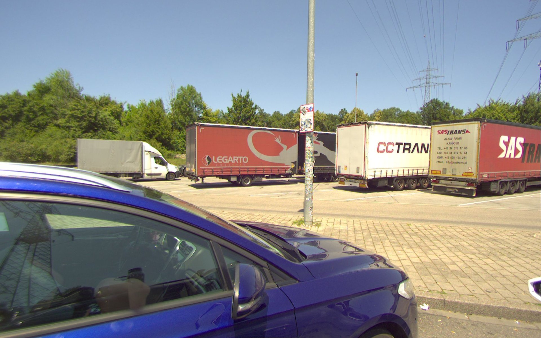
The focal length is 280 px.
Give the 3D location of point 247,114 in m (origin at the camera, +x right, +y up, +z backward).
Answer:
(-3.95, 8.51, -43.74)

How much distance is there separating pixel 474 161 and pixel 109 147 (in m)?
23.8

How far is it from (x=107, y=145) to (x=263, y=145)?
1193 cm

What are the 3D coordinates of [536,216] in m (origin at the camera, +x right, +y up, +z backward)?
(8.61, -1.42, -9.05)

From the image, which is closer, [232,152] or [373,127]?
[373,127]

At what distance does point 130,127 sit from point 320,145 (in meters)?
29.5

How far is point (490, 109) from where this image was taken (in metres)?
37.5

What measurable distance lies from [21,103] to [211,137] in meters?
38.9

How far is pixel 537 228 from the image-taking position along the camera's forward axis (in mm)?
6291

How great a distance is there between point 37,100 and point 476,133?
5488 centimetres

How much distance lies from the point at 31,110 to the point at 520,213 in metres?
52.3

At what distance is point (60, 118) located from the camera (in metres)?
36.4

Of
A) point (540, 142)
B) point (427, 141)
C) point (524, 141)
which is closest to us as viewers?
point (427, 141)

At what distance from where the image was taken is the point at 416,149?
724 inches

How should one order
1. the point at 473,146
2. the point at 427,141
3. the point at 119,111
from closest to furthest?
the point at 473,146 < the point at 427,141 < the point at 119,111

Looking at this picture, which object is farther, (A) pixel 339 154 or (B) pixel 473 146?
(A) pixel 339 154

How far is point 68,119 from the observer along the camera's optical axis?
36.1 meters

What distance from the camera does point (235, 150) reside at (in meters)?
18.6

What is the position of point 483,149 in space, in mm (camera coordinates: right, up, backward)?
(10989, 1061, -14471)

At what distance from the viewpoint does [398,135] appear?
56.4 feet

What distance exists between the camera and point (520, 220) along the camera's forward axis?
315 inches

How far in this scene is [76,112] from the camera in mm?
35832

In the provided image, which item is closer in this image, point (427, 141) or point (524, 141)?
point (427, 141)
